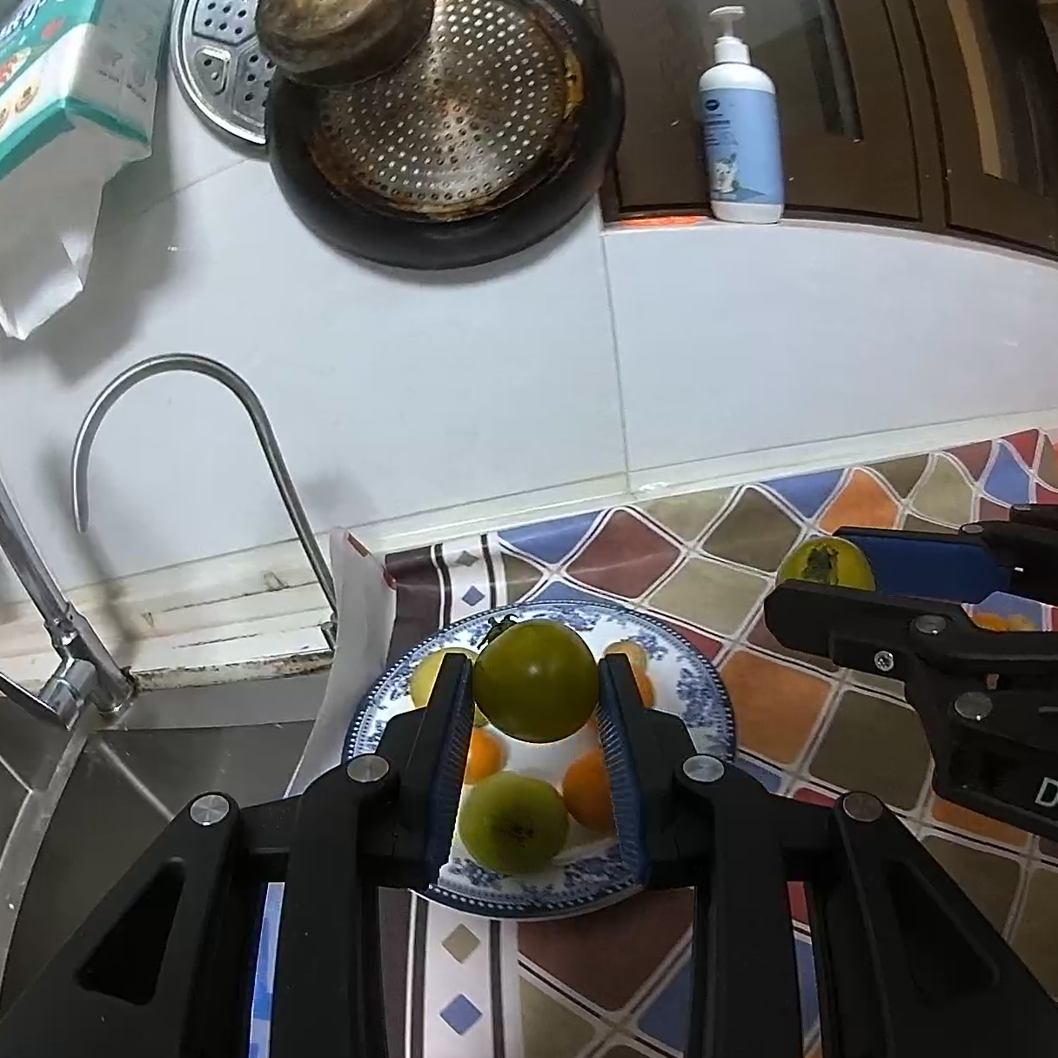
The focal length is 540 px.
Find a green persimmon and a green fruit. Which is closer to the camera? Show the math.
Green persimmon: pixel (535, 680), depth ≈ 11.1 cm
Green fruit: pixel (512, 821), depth ≈ 20.1 cm
Compare the depths: 11.1 < 20.1
Closer to the camera: green persimmon
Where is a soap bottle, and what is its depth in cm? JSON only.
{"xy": [740, 129], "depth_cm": 28.4}
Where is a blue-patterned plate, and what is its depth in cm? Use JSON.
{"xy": [702, 694], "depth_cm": 27.8}
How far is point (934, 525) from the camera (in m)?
0.378
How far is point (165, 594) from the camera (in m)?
0.410
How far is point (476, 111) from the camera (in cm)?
23.0
